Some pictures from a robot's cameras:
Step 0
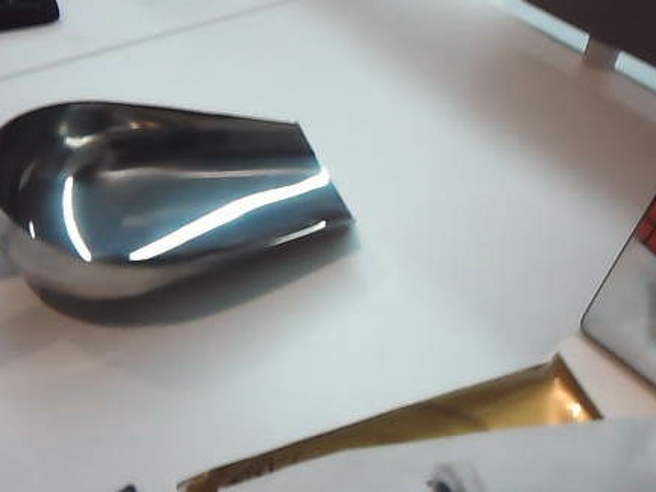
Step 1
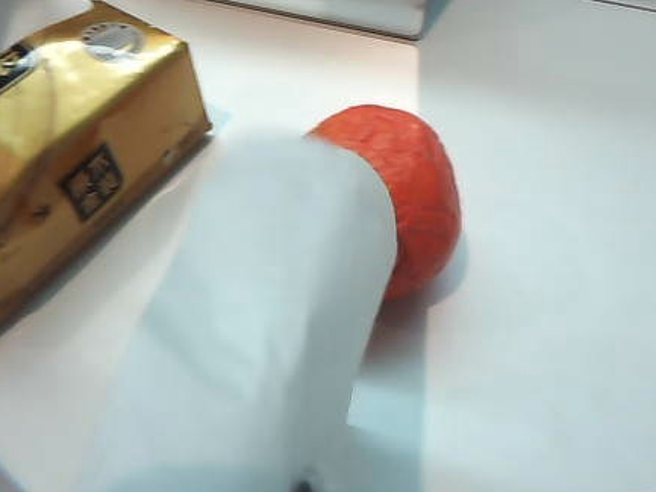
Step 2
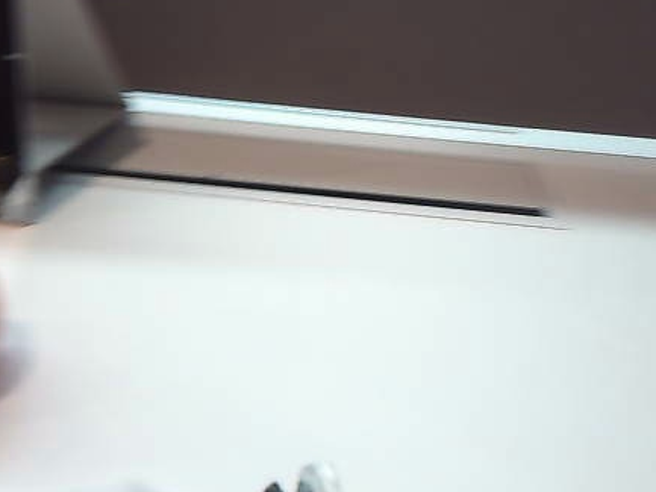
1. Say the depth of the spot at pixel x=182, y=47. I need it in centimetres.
Around 59.4 centimeters
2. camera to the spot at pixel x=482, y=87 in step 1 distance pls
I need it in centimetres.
Around 35.0 centimeters
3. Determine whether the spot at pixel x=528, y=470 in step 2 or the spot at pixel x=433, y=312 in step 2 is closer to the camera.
The spot at pixel x=528, y=470 in step 2
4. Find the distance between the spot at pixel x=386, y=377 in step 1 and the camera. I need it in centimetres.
Around 26.3 centimeters
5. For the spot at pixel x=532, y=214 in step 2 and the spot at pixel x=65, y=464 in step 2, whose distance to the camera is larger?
The spot at pixel x=532, y=214 in step 2
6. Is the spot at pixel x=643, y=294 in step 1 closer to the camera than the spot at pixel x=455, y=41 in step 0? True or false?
True
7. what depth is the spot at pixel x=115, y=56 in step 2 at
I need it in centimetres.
Around 60.4 centimeters
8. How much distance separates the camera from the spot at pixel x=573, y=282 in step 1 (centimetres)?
Around 28.4 centimeters
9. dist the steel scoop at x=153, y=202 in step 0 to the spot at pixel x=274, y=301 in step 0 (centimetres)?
Around 7.8 centimeters
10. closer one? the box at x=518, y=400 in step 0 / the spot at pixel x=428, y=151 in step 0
The box at x=518, y=400 in step 0
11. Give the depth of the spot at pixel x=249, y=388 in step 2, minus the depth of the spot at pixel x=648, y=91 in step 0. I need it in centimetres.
-14.9 centimeters
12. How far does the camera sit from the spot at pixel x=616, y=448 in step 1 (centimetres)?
Around 24.5 centimeters
